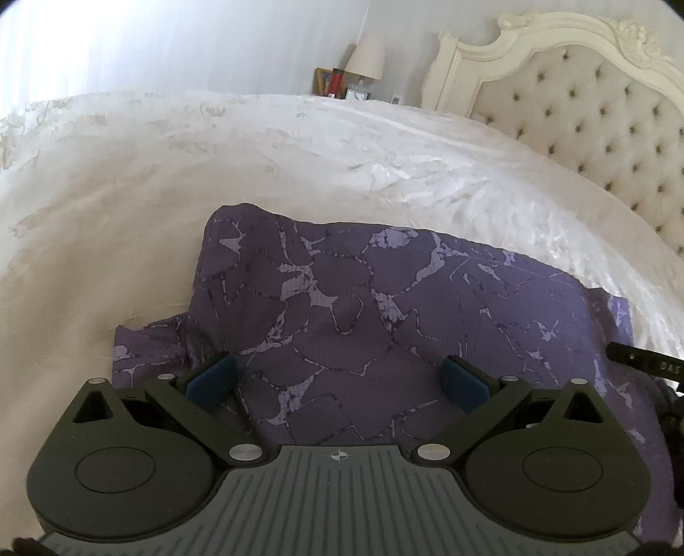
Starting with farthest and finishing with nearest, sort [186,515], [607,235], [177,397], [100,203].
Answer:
[607,235]
[100,203]
[177,397]
[186,515]

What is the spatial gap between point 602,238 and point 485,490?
863 mm

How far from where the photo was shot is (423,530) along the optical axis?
0.130 feet

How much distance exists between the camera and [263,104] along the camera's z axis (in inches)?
21.78

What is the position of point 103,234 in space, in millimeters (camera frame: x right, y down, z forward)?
(-174, -39, 184)

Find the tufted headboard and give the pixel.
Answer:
(598,120)

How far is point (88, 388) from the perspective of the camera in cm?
7.1

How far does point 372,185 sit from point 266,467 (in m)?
0.361

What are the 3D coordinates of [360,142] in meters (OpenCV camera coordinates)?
(0.038, -0.256, 0.516)

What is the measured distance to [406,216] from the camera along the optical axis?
33.3 cm

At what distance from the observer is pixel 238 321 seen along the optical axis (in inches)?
5.34

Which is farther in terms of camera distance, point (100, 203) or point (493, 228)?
point (493, 228)

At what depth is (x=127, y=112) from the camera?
13.72 inches

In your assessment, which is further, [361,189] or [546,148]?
[546,148]

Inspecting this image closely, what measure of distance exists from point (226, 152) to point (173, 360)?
0.293 m

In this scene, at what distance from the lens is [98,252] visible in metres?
0.171

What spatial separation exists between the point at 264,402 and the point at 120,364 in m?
0.071

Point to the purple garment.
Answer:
(384,308)

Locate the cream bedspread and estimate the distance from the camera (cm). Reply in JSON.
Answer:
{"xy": [214, 163], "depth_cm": 30.8}

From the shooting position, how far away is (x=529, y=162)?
0.881 m
